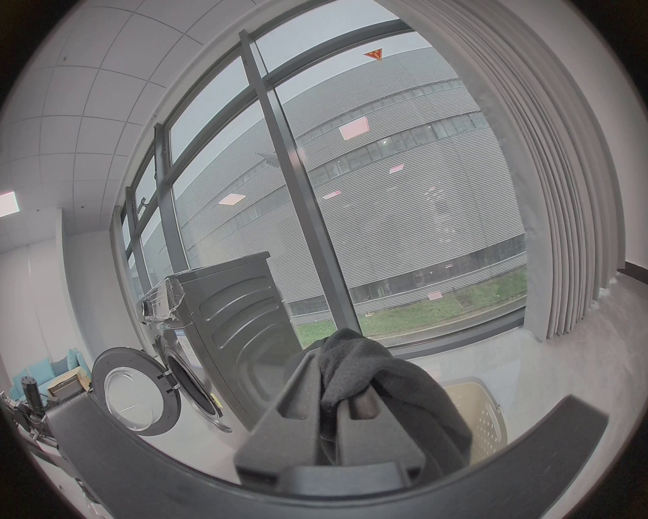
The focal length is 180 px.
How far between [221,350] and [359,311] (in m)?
0.789

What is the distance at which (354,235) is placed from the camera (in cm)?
92.4

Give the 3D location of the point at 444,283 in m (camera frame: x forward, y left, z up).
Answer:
(0.810, -0.637, -0.130)

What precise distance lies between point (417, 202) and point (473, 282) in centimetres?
52.1

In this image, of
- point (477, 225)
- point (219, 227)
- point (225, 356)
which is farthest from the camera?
point (219, 227)

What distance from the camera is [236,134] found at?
1.050 m

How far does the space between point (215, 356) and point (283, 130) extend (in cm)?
109.6

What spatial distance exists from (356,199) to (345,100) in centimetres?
58.3

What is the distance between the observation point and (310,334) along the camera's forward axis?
1.121 meters

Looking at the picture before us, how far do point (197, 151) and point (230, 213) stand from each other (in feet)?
2.573

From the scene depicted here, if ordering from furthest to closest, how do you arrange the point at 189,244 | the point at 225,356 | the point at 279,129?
the point at 189,244, the point at 279,129, the point at 225,356

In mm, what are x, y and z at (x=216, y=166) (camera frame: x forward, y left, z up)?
(1169, 856, 734)

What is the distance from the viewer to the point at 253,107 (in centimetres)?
96.8

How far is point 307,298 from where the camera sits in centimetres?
106.3

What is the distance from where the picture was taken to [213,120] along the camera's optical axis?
3.415 ft

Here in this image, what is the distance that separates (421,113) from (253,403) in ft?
4.516

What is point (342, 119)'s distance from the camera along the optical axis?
2.607ft

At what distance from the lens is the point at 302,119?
868 millimetres

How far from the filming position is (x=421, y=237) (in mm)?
807

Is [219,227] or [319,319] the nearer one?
[319,319]

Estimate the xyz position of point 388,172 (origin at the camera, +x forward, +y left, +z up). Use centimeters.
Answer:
(79.1, -31.9, 42.6)

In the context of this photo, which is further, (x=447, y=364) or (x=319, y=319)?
(x=319, y=319)

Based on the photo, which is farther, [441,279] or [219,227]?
[219,227]
